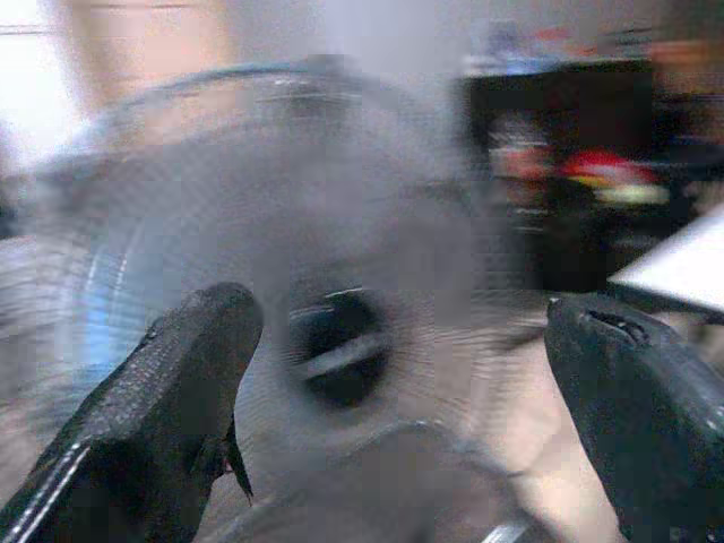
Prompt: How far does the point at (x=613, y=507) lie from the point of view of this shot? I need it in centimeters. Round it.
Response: ~7 cm

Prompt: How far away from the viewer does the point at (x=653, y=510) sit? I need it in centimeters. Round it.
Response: ~7 cm

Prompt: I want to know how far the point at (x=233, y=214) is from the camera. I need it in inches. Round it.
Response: ~11 in

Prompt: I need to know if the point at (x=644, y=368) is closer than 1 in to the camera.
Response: nope

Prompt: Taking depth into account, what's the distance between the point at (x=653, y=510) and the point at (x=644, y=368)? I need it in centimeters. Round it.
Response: ~2 cm

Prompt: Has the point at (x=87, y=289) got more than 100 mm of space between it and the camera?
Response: yep

